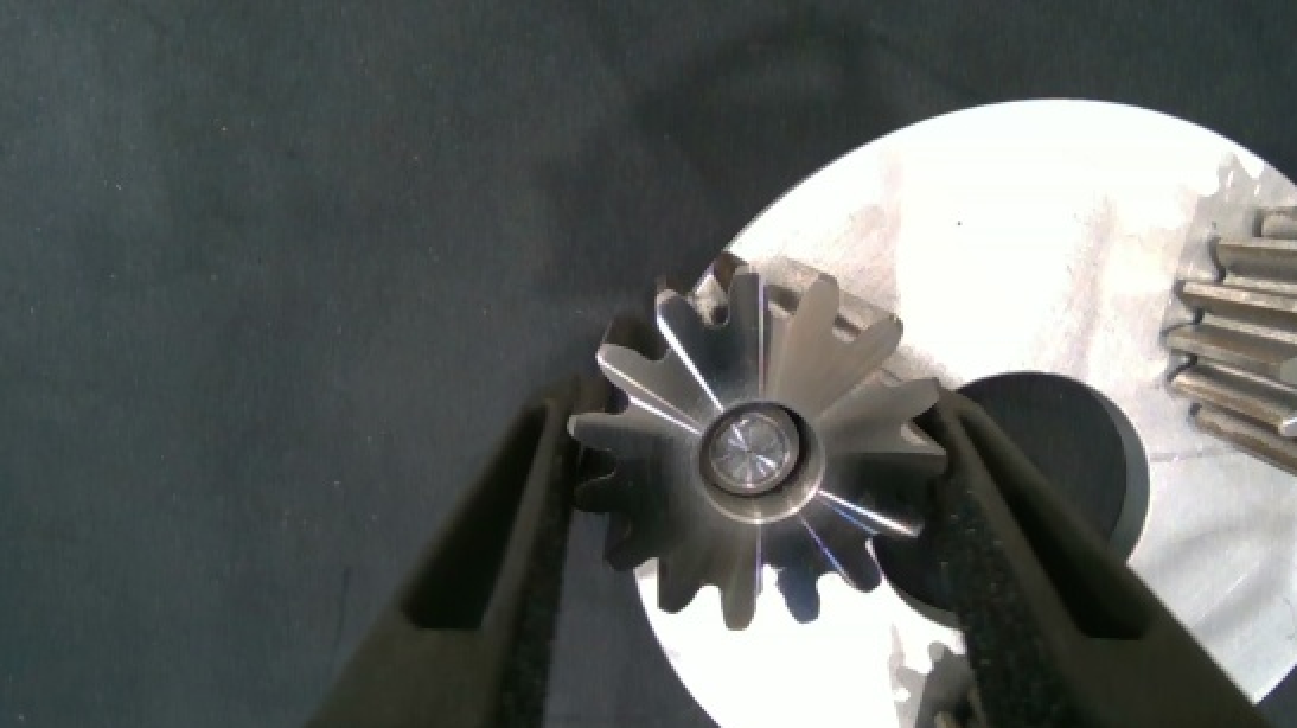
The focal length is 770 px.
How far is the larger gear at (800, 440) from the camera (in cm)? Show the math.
Real span ≈ 4.2 cm
Edge pixels: (614, 462), (916, 428)
Span in the image = √((916 - 614)² + (462 - 428)²) = 304 px
Distance = focal length × real span / span in the image = 770 × 4.2 / 304 = 10.6 cm
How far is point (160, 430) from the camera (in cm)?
14.1
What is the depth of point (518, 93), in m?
0.127
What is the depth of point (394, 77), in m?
0.126
